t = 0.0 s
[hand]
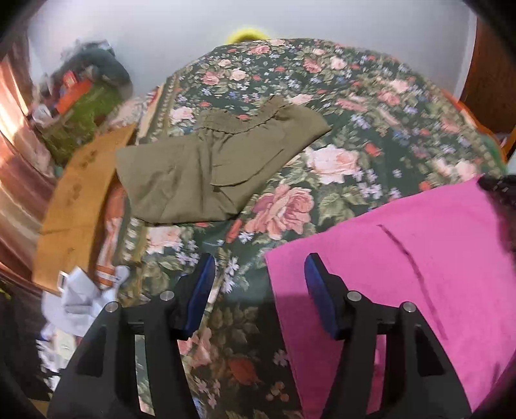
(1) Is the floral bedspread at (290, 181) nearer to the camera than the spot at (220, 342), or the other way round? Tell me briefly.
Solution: The spot at (220, 342), I think.
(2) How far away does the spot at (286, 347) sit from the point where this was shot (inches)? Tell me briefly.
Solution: Approximately 3.6 inches.
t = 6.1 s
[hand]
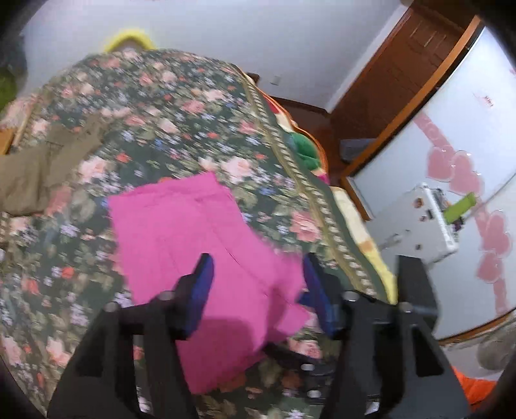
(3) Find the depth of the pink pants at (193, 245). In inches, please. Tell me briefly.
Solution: Its depth is about 8.8 inches.
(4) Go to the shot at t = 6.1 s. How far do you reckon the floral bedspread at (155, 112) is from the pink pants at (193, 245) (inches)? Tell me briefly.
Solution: Approximately 12.7 inches.
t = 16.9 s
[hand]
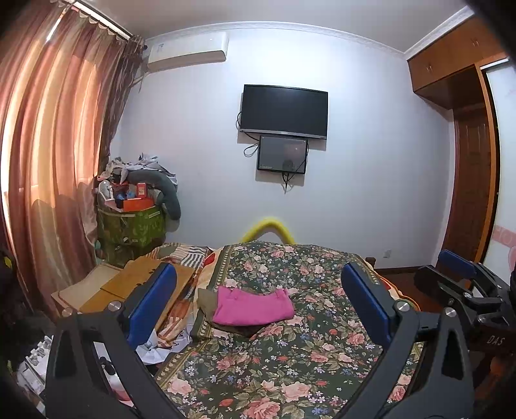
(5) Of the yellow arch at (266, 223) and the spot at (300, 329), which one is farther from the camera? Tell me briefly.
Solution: The yellow arch at (266, 223).
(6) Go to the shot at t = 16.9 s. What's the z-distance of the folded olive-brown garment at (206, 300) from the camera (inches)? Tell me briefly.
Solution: Approximately 24.1 inches.
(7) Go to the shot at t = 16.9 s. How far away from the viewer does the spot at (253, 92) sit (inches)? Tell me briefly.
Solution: The depth is 58.7 inches.
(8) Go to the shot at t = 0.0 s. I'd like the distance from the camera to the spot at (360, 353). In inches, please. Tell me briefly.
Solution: Looks like 1.7 inches.
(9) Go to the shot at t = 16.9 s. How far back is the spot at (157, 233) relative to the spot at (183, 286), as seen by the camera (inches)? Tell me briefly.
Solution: Around 33.9 inches, I think.
